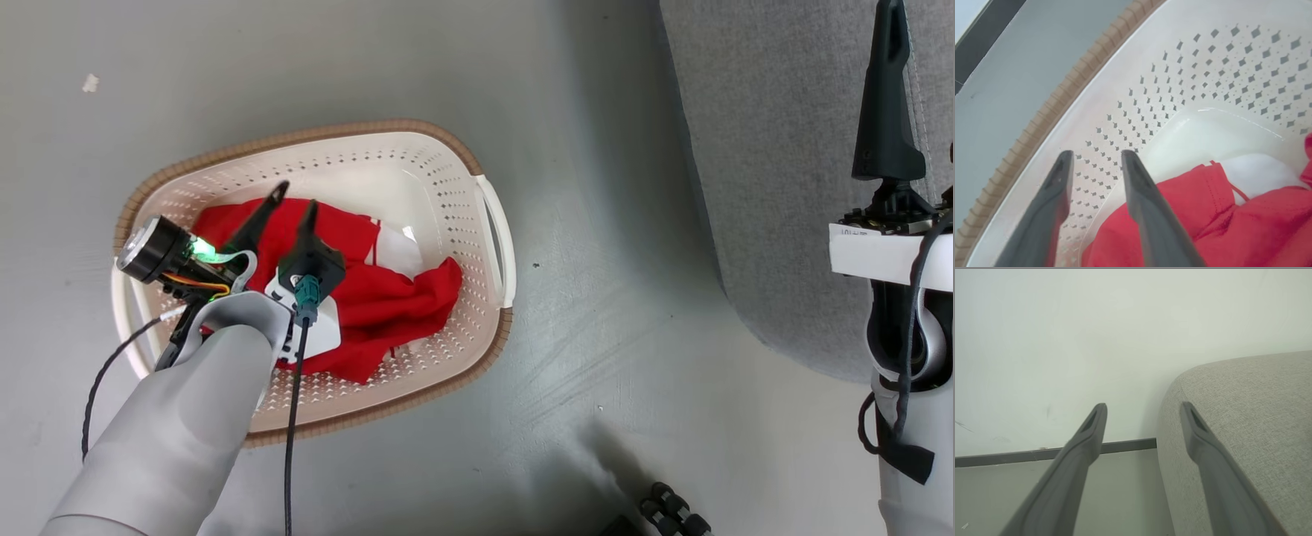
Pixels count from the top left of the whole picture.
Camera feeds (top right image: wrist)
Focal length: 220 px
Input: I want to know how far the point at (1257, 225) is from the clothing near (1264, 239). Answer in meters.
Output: 0.010 m.
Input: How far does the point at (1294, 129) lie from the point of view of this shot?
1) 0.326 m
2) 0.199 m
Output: 2)
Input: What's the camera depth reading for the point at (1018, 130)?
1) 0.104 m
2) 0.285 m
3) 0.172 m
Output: 2)
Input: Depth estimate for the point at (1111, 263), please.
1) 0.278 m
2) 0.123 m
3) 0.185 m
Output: 3)
